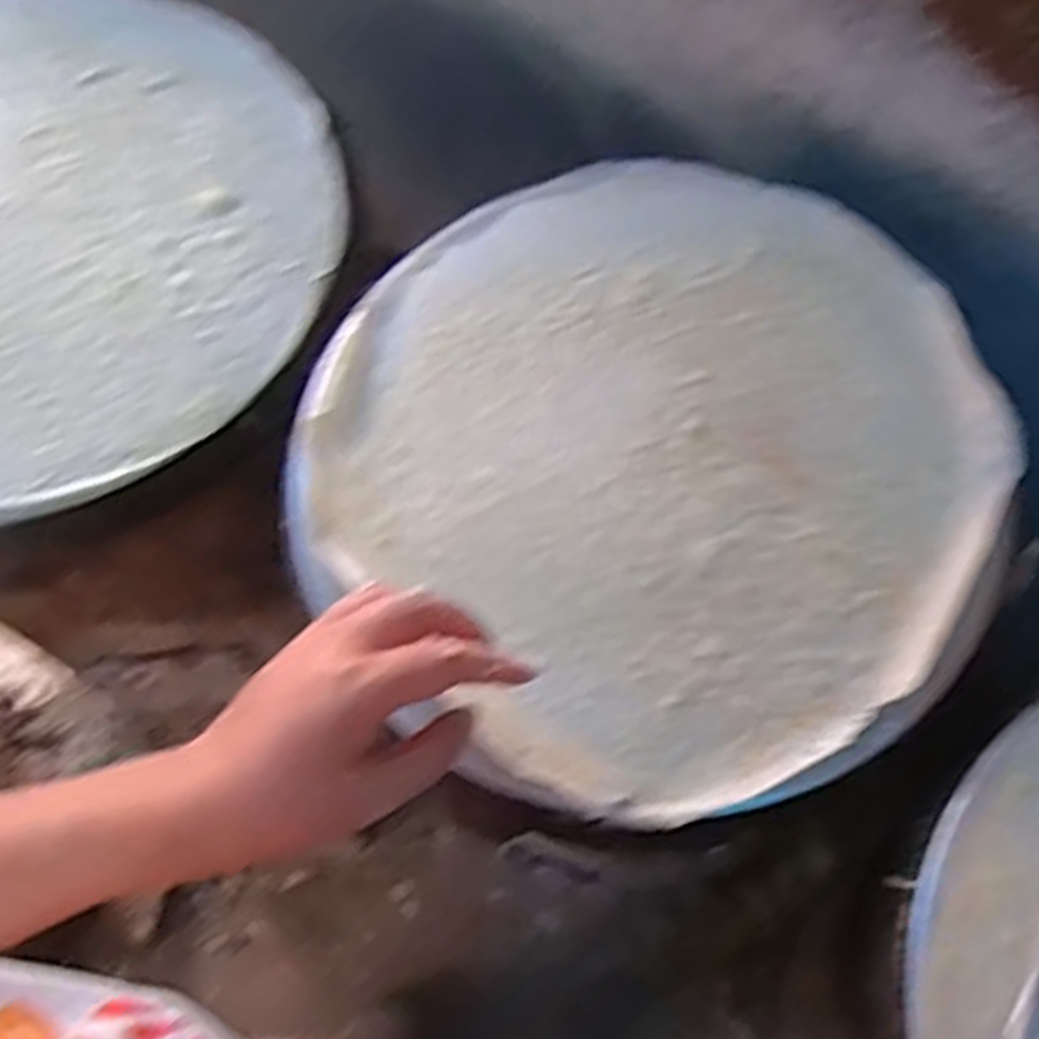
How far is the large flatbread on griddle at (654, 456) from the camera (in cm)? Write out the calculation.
Opposite edges: (282, 483), (1021, 483)
Actual span: about 39.2 cm
Apparent span = 1021 - 282 = 739 px
Focal length: about 1060 px
Distance from the camera = focal length * actual span / apparent span = 1060 * 39.2 / 739 = 56.2 cm
